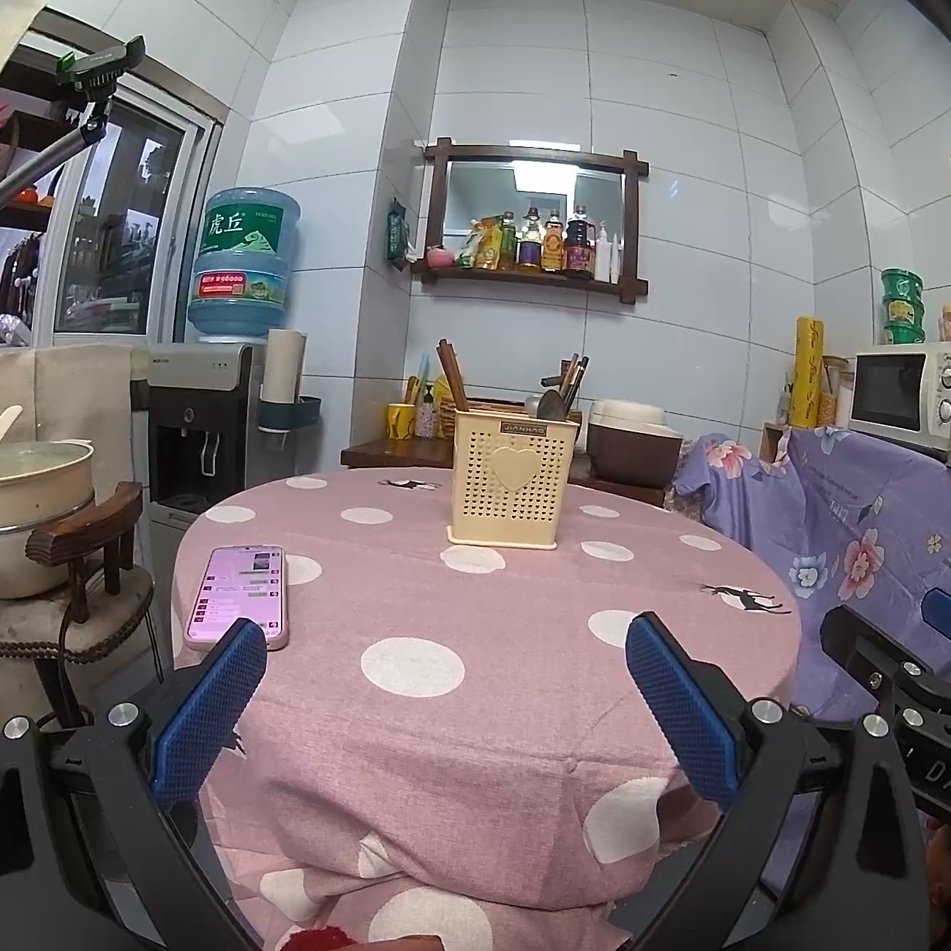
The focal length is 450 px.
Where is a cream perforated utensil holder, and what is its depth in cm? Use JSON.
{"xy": [511, 464], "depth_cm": 50.4}
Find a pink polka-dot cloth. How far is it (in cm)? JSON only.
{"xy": [454, 764], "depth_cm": 20.6}
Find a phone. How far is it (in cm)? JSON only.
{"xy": [243, 582], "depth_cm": 34.5}
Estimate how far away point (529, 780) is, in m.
0.199
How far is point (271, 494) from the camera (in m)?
0.657
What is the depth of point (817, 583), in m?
0.787
